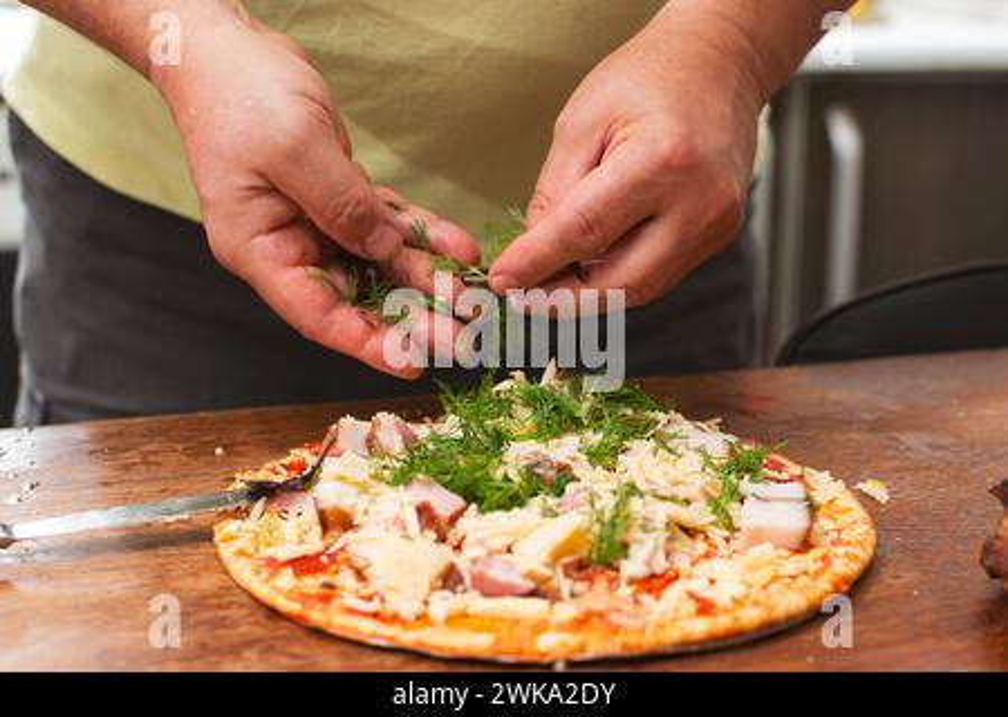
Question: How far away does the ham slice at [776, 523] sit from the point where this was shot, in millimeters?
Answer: Somewhere near 1000 millimeters.

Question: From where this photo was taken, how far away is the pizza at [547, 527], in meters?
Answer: I'd estimate 0.969 meters.

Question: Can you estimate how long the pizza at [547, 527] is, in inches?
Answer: It's 11.8 inches long.

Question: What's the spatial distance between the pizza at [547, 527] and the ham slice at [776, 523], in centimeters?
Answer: Around 11.0 centimeters.

